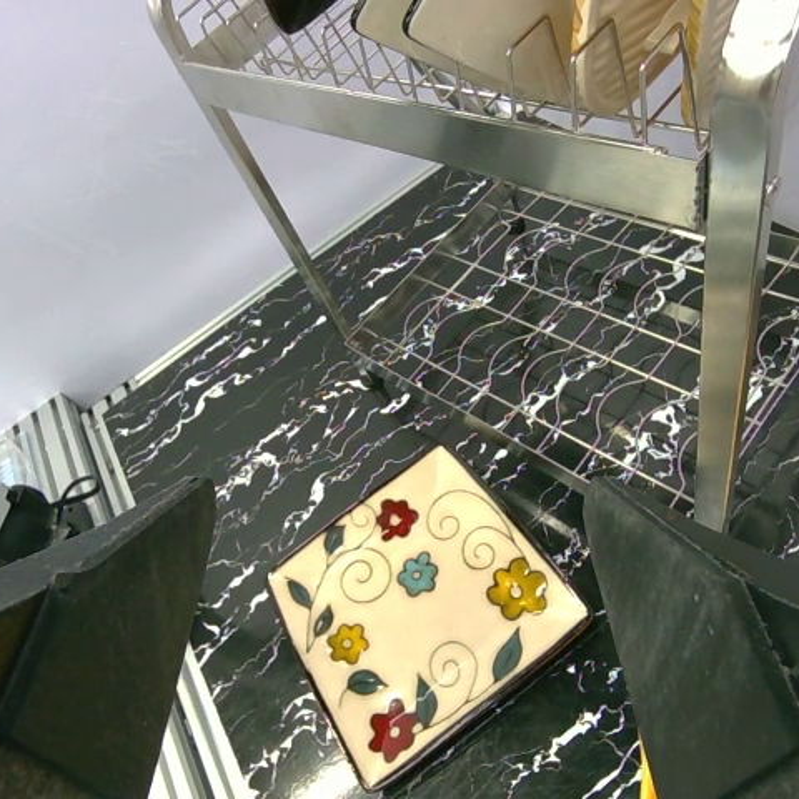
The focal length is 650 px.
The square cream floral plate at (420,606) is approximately 0.206 m in width.
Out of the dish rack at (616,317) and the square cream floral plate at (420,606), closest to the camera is the square cream floral plate.
